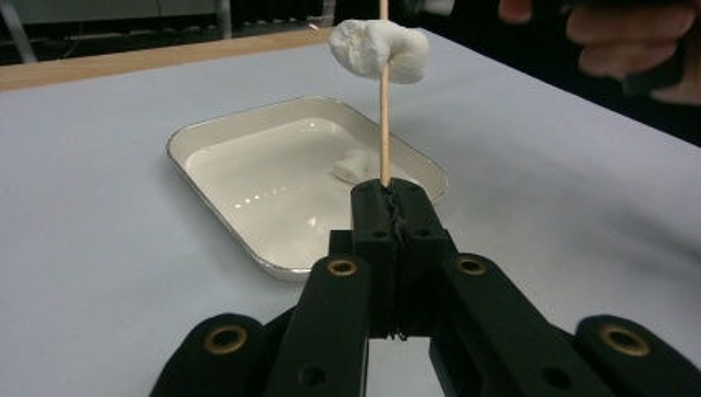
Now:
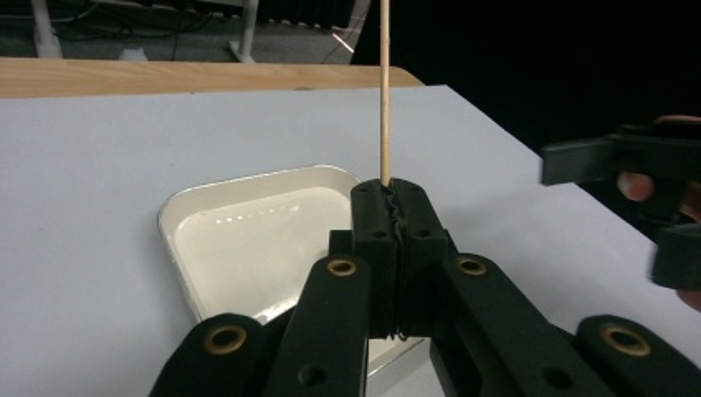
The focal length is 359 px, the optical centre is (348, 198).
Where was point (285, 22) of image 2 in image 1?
[260, 22]
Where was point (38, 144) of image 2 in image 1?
[50, 119]
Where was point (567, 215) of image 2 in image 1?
[560, 115]
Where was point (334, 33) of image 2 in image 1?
[311, 23]
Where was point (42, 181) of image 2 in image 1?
[60, 144]
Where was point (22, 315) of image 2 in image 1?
[67, 237]
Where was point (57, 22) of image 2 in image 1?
hidden
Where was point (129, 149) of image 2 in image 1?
[131, 113]
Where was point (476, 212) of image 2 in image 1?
[468, 122]
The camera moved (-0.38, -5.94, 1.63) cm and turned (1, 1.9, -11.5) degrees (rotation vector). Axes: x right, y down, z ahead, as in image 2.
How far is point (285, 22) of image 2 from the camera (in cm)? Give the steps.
In image 1: (260, 22)
Lens distortion: small
With the camera's turn undone = (260, 22) rotated by (-1, -1.9, 11.5) degrees = (285, 13)
Disparity in y = 13 − 22 = -9 px, too small to triangulate
Estimated depth ≈ 216.7 cm
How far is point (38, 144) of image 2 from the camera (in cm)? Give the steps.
In image 1: (50, 119)
Lens distortion: small
With the camera's turn undone = (50, 119) rotated by (-1, -1.9, 11.5) degrees = (53, 63)
Disparity in y = 63 − 144 = -81 px
Pixels from centre = 63 − 198 = -135 px
Depth = (focal length × move down − pixels from centre × move ahead) ÷ disparity = (359 × (-5.94) − (-135) × 1.63) ÷ (-81) = (-2132.46 − (-220.05)) ÷ (-81) = -1912.41 ÷ (-81) = 23.6 cm
